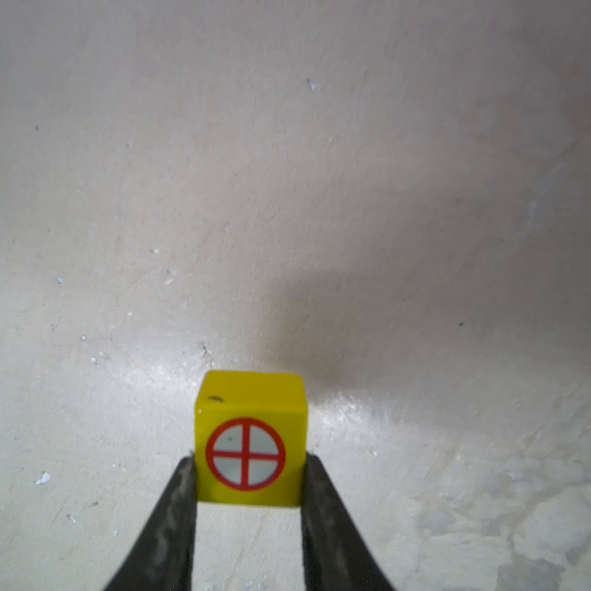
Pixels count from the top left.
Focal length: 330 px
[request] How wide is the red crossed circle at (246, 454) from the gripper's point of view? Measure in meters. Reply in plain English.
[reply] 0.021 m wide.
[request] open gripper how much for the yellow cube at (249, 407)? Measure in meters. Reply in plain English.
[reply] 0.028 m
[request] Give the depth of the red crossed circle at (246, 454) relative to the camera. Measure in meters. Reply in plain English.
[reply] I'd say 0.086 m.
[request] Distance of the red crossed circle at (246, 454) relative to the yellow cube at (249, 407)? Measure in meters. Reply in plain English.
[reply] Somewhere around 0.012 m.
